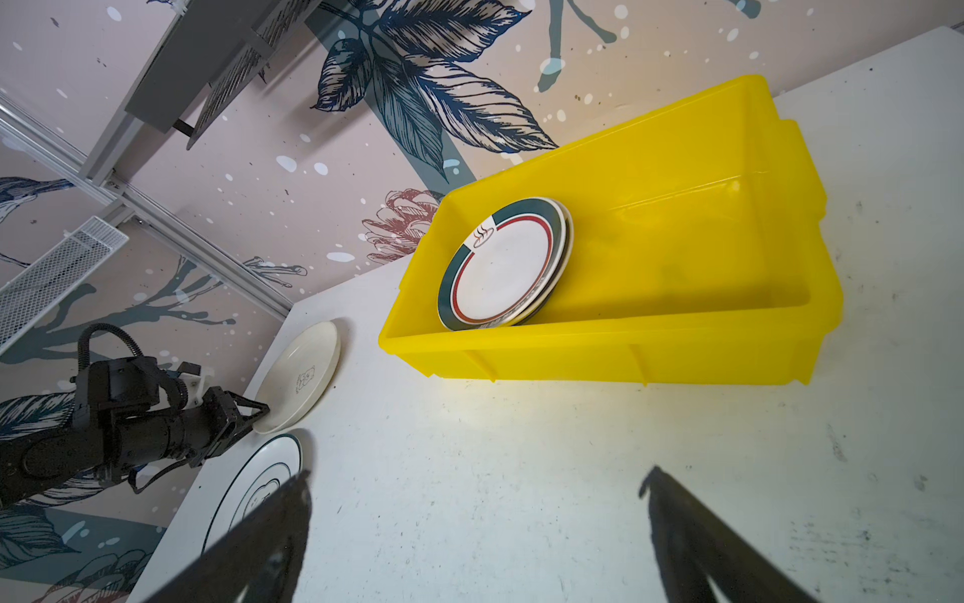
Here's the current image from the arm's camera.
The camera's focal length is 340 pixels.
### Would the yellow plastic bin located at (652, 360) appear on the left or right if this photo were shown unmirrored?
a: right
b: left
a

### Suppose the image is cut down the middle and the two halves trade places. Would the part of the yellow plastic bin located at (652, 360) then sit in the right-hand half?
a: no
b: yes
a

